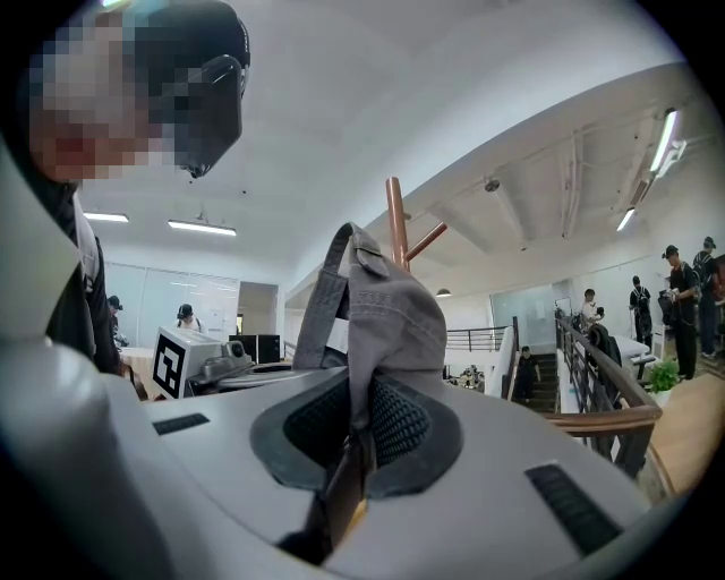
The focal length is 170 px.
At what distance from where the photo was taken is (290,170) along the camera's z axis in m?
2.363

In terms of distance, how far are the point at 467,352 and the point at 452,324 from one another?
1.085 m

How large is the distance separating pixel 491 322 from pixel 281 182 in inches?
270.35

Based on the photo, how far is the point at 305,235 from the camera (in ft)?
10.205

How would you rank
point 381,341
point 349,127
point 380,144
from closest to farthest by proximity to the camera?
point 381,341 → point 380,144 → point 349,127

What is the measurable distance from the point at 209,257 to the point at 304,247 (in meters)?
2.236

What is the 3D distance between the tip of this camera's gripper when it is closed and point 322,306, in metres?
0.068

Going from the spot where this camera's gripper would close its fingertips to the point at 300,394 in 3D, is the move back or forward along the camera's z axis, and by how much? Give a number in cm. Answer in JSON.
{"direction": "back", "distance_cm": 3.2}

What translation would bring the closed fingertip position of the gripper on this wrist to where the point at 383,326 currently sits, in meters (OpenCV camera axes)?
(0.020, -0.028, 0.001)

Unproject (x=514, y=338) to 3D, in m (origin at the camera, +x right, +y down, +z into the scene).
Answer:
(4.498, 1.518, 3.989)

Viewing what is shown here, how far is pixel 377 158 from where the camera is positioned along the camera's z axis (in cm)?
133.7

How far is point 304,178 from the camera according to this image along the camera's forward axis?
255.2 centimetres

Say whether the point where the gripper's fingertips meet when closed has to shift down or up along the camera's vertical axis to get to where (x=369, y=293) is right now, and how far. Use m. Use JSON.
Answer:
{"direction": "up", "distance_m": 0.048}

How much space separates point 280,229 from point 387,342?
4.324 metres

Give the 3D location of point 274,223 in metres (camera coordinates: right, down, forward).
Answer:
(-2.001, -1.435, 3.506)

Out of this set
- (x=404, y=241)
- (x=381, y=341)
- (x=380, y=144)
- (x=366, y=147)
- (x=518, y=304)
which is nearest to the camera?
(x=381, y=341)

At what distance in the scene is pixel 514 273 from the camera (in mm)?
4141

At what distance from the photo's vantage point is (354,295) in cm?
11.0

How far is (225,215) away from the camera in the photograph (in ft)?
9.834

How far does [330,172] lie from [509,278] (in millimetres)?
5528

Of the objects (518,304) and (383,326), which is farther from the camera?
(518,304)

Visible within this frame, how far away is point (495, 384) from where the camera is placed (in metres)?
2.873

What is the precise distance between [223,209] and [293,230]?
1632mm

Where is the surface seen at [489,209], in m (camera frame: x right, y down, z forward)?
(2.575, -1.586, 2.838)

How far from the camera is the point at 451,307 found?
569.9 centimetres

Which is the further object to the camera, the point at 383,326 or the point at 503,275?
the point at 503,275
